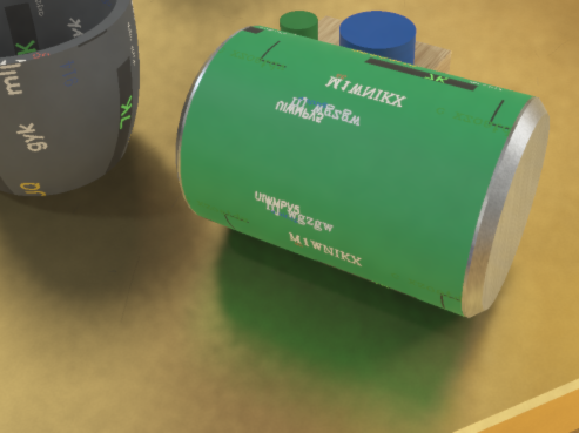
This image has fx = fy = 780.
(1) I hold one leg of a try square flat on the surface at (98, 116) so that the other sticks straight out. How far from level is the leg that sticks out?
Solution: About 8°.
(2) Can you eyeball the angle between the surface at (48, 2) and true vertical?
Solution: About 3°.
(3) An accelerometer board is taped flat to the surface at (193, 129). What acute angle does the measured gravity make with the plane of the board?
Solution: About 32°.
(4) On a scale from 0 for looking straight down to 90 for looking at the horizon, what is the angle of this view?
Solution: About 47°.
